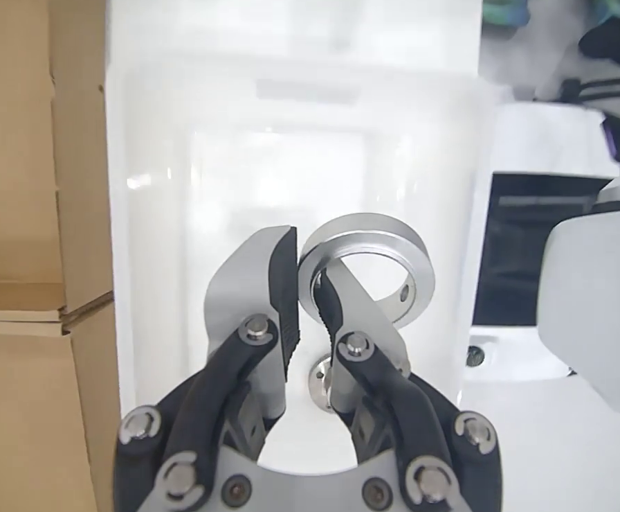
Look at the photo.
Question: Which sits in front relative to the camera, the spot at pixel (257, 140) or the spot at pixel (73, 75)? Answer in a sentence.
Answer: When the spot at pixel (257, 140) and the spot at pixel (73, 75) are compared by distance to the camera, the closer is the spot at pixel (73, 75).

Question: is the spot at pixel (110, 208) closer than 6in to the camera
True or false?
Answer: False.

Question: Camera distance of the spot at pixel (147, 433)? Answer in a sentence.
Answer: The camera is separated from the spot at pixel (147, 433) by 2.7in.

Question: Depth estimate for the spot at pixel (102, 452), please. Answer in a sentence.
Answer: The spot at pixel (102, 452) is at a depth of 8.8in.

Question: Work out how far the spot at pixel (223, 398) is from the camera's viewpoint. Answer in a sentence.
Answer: The spot at pixel (223, 398) has a depth from the camera of 2.9in.

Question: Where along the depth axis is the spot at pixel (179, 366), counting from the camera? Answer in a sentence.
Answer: From the lens, the spot at pixel (179, 366) is about 10.7in away.

